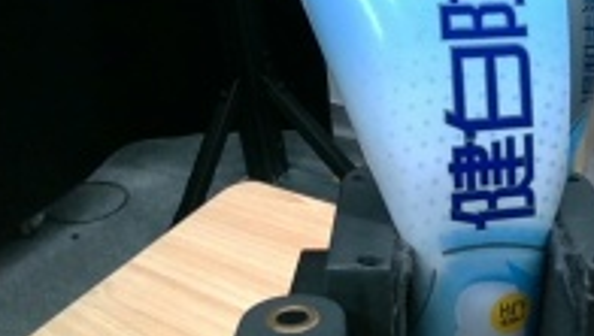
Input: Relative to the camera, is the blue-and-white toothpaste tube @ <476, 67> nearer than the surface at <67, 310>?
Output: yes
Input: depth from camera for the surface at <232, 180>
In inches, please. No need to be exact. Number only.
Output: 73
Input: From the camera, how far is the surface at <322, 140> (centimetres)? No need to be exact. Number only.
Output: 160
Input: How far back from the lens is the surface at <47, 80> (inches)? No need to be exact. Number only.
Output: 62
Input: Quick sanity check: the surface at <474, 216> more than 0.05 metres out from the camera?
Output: yes
